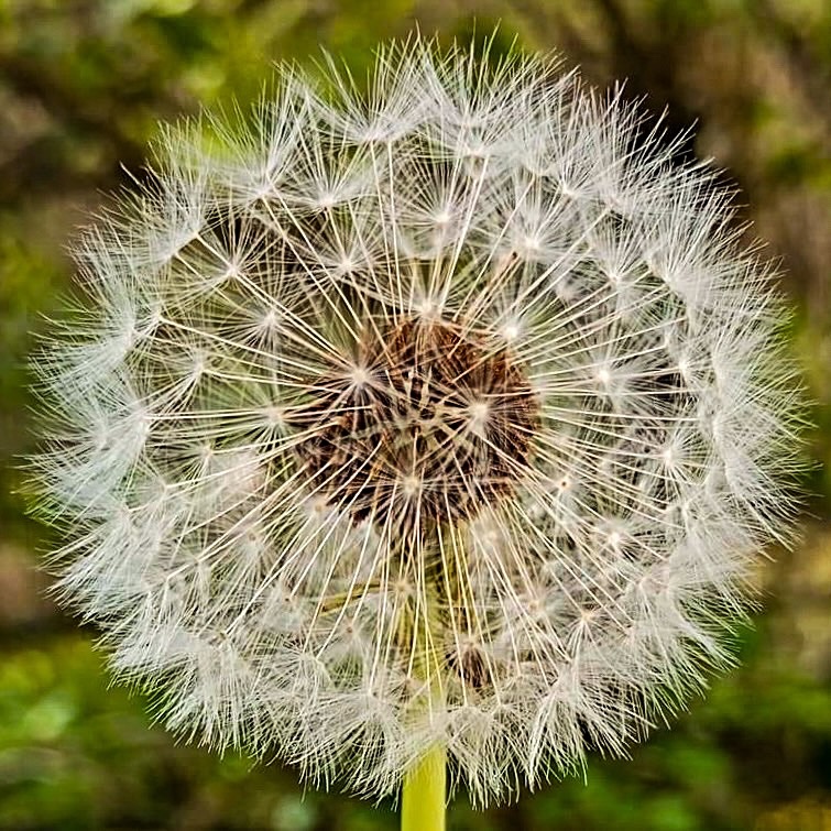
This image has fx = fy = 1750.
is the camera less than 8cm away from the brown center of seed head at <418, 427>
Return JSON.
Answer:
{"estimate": false}
